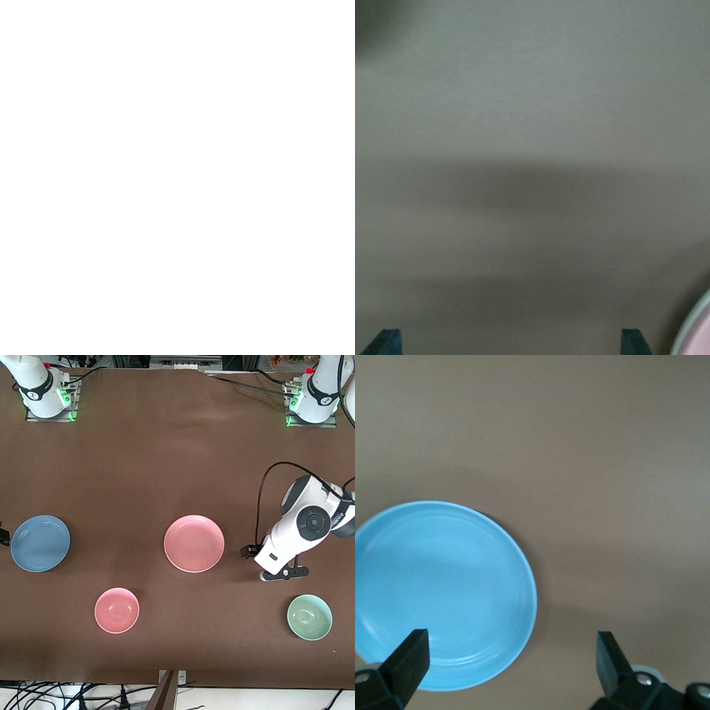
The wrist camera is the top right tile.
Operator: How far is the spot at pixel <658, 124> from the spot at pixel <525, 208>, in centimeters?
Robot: 10cm
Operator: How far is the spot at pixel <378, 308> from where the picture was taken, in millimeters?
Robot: 242mm
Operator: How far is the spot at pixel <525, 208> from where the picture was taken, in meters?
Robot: 0.24m
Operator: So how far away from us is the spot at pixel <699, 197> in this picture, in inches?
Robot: 10in
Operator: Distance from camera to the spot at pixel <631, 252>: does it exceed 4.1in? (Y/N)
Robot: Y
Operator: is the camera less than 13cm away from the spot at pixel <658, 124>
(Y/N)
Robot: N
